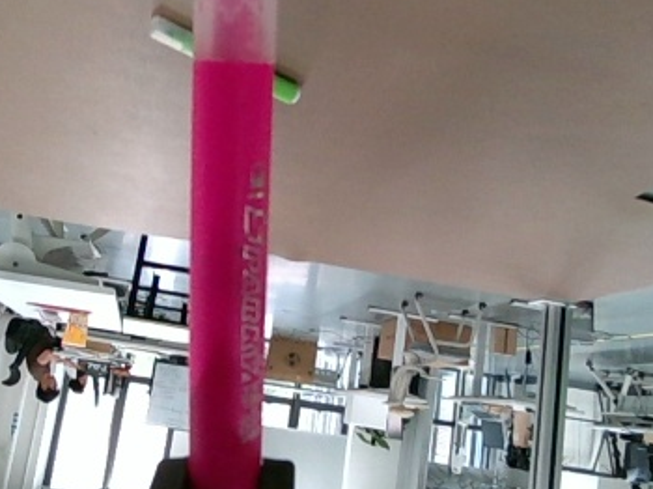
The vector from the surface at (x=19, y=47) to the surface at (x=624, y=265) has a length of 793mm.
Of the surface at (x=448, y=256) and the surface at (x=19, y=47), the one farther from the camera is the surface at (x=448, y=256).
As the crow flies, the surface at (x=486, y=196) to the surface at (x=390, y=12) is 366mm.
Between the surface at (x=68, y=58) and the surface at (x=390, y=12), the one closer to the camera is the surface at (x=390, y=12).
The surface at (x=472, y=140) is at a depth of 636mm.
